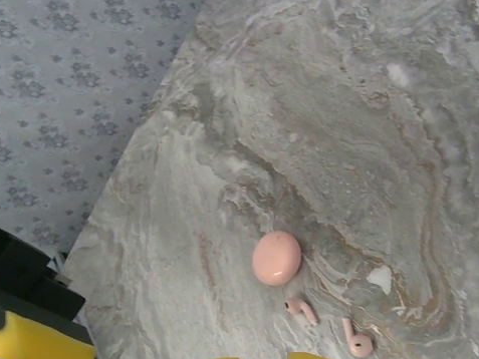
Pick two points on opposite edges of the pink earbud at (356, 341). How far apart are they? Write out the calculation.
Physical size ≈ 2.4 cm
Endpoints: (345, 330), (369, 354)
Apparent size = √((369 − 345)² + (354 − 330)²) = 34 px
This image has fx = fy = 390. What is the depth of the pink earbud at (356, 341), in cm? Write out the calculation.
Distance from the camera = focal length × physical size / apparent size = 390 × 2.4 / 34 = 27.5 cm
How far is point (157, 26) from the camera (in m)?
0.663
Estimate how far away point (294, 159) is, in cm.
38.9
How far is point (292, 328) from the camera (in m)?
0.329
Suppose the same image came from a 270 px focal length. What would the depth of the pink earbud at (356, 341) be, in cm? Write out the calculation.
Distance from the camera = focal length × physical size / apparent size = 270 × 2.4 / 34 = 19.1 cm
